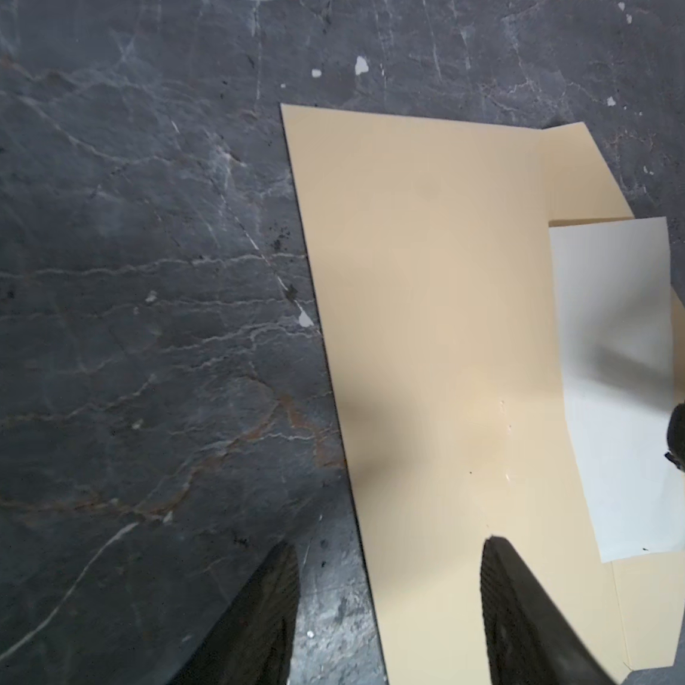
Which horizontal direction in the frame leads the letter to the envelope?

left

Would 0.047 m of travel straight ahead put the fingertips short of the envelope?

yes

Should the gripper move up or down in the image if it needs to get closer to the envelope?

up

